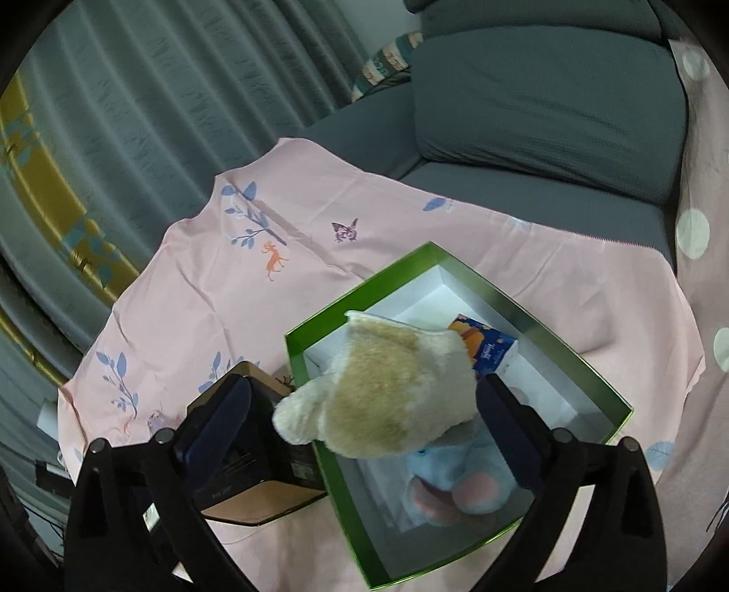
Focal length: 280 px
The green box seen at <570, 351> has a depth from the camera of 15.5 centimeters.
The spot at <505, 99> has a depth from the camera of 39.2 centimeters.
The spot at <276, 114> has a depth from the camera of 88.6 centimeters.
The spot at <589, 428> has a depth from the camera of 15.8 centimeters.
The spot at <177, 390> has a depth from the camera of 47.4 centimeters.
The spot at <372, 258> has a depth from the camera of 45.3 centimeters.
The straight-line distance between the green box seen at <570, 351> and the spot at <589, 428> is 8.4 centimeters.
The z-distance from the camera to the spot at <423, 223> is 46.0 centimeters.
